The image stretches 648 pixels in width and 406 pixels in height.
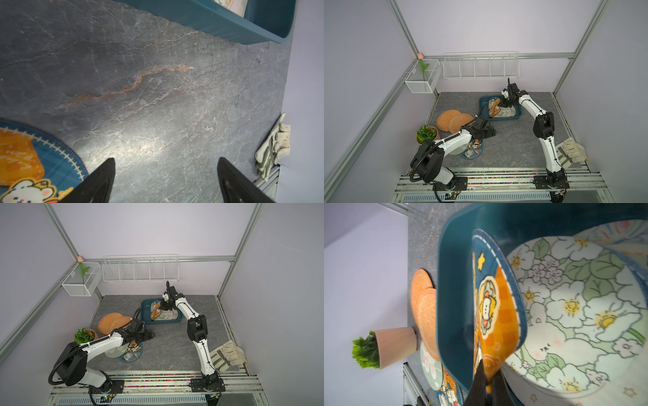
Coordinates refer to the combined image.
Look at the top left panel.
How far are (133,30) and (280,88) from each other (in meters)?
0.551

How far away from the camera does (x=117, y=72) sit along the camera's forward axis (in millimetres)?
132

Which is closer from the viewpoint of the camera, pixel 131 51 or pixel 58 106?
pixel 58 106

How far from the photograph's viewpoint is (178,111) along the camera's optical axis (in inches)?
7.23

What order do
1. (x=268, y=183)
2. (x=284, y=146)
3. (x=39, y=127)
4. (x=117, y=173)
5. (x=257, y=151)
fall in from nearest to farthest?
(x=39, y=127) < (x=117, y=173) < (x=257, y=151) < (x=284, y=146) < (x=268, y=183)

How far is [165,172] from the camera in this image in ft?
0.602

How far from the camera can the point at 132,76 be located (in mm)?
141

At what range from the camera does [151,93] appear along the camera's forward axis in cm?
15.7

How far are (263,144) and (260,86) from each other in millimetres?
186

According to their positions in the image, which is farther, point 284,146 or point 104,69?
point 284,146

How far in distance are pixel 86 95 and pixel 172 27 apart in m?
0.139

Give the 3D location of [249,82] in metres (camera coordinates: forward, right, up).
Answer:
(0.290, 0.222, 0.042)

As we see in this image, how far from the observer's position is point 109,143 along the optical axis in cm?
13.6

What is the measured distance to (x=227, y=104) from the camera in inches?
9.87

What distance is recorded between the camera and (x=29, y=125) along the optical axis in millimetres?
101

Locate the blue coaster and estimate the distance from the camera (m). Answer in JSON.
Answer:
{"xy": [57, 158], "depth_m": 0.111}

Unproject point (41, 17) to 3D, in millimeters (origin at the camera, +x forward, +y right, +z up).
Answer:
(97, -104, 66)

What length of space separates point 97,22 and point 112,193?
0.188 metres
